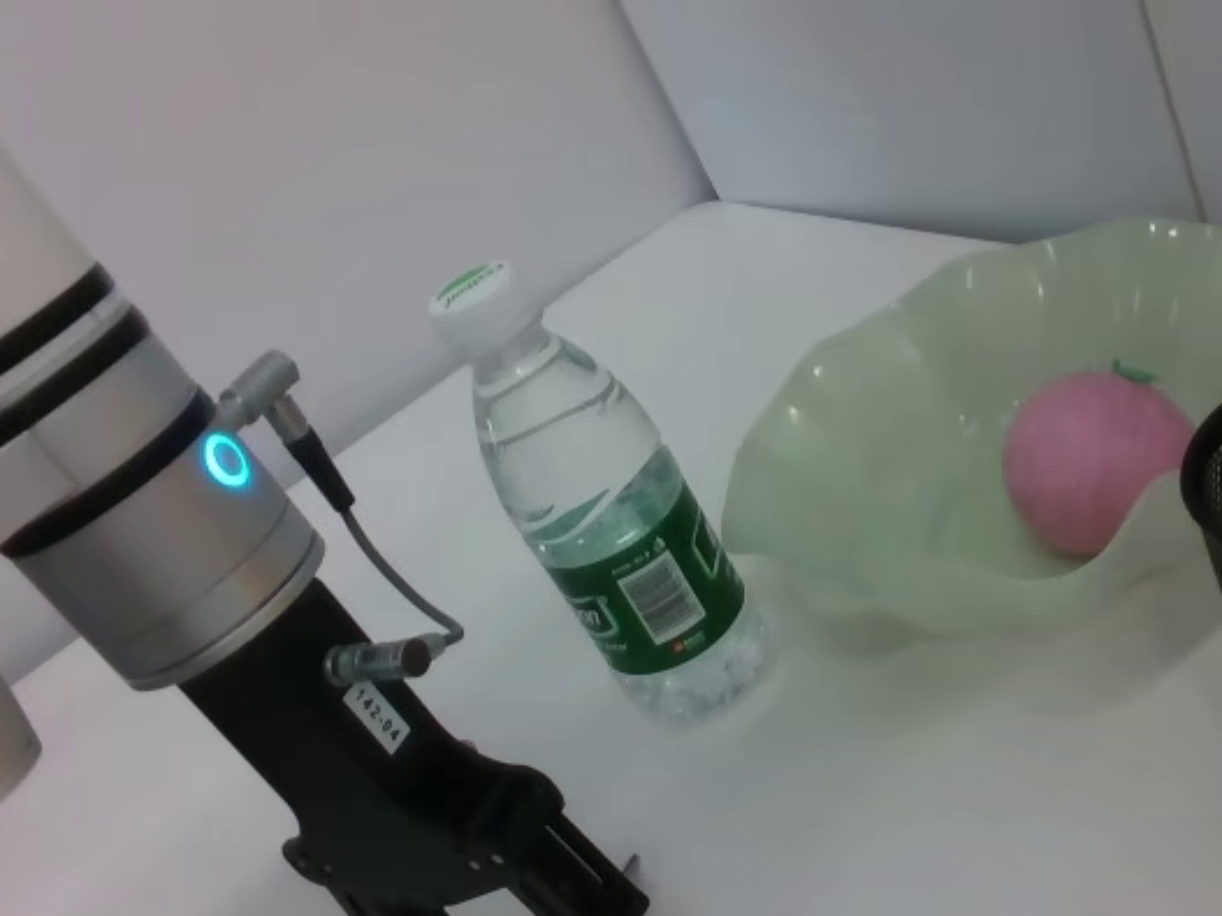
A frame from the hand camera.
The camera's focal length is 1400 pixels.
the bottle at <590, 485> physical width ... 6 centimeters
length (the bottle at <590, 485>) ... 18 centimeters
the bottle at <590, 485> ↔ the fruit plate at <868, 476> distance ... 14 centimeters
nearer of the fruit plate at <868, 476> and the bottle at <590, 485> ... the bottle
